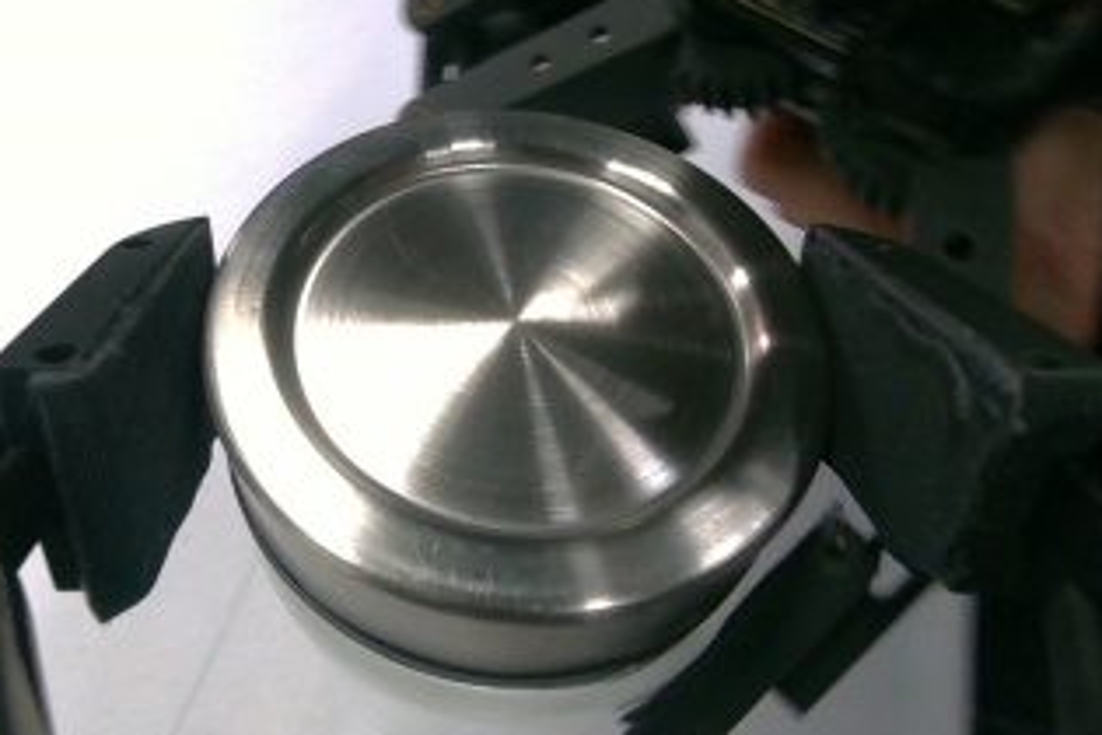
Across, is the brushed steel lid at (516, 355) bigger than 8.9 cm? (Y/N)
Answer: N
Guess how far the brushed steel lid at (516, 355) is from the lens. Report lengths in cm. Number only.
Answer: 8.7
